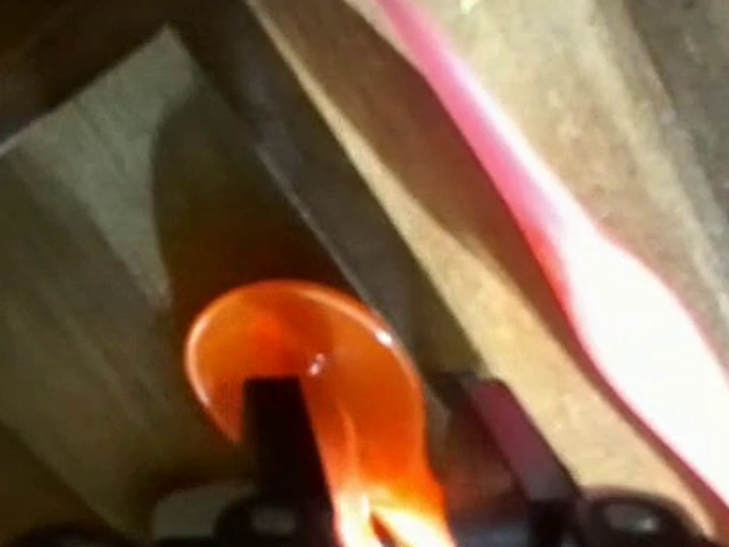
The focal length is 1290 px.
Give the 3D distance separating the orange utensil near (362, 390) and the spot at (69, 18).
about 3.6 in
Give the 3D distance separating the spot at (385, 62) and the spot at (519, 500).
about 3.0 in
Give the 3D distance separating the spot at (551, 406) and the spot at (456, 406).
about 2.9 in
